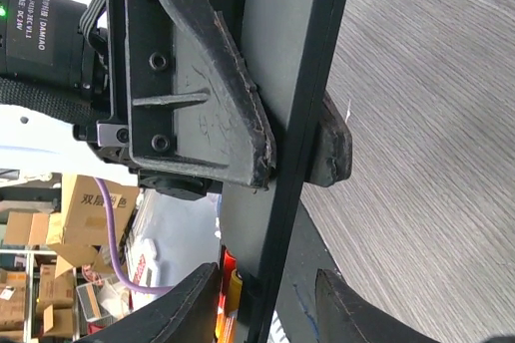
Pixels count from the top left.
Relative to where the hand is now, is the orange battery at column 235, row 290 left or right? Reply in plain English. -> Measured against the claw, the orange battery at column 235, row 290 lies left.
